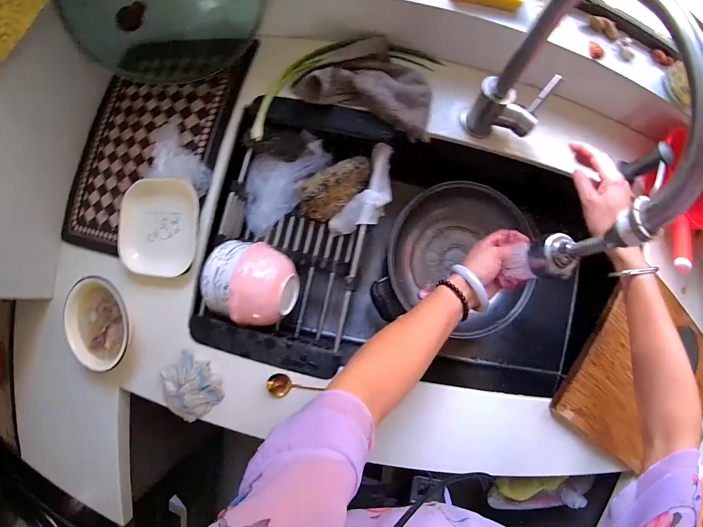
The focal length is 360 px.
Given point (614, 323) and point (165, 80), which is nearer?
point (614, 323)

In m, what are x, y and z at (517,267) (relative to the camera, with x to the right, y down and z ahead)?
(0.232, 0.006, 0.469)

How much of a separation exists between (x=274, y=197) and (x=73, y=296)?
37.6 centimetres

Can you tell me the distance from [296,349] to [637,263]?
21.42 inches

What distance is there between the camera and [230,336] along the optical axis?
48.7cm

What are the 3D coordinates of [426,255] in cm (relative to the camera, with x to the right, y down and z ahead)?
(14.6, -1.5, 69.4)

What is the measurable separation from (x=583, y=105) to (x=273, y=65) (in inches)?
20.26

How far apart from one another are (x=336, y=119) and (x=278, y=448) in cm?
44.7

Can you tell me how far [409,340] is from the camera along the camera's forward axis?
372mm

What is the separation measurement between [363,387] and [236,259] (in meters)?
0.258

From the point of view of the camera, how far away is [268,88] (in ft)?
1.654

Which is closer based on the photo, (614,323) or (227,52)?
(614,323)

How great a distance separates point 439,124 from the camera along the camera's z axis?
0.487 meters

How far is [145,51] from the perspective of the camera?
54.4 cm

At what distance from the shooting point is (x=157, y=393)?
1.568ft

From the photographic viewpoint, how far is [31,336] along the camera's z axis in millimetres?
514

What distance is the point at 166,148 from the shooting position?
47.7 cm

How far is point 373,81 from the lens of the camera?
44.9cm

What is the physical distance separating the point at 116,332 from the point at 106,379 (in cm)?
10.6

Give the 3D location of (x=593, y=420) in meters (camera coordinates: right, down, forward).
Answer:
(0.375, 0.243, 0.431)
